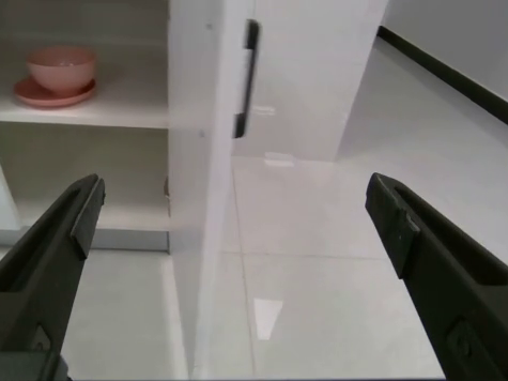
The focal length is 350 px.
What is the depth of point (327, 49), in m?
1.182
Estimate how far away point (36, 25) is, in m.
1.044
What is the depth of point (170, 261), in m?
0.944
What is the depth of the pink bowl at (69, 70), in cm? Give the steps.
Actual size ≈ 12.6 cm
Edges: (30, 70), (94, 70)
Apparent size = 94 − 30 = 64 px
Distance = focal length × actual size ÷ apparent size = 350 × 12.6 ÷ 64 = 68.9 cm
